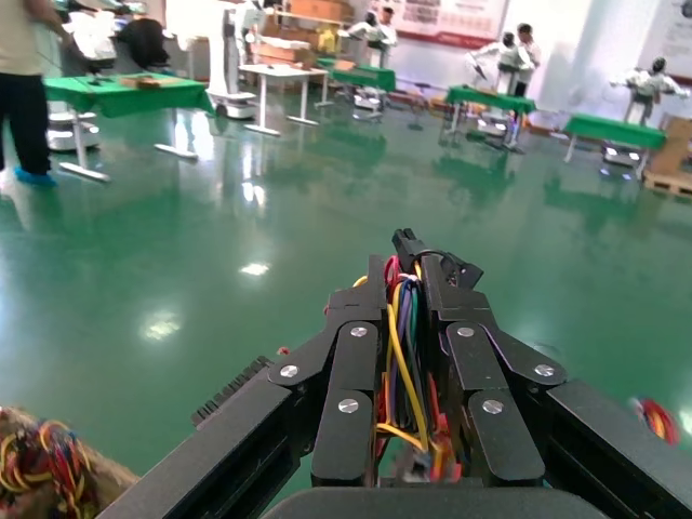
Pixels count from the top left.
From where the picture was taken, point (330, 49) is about 20.5 ft away.
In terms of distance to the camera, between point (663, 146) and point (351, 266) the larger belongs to point (663, 146).
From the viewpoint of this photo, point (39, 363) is 5.7 ft away.
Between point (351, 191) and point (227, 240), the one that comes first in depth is point (227, 240).
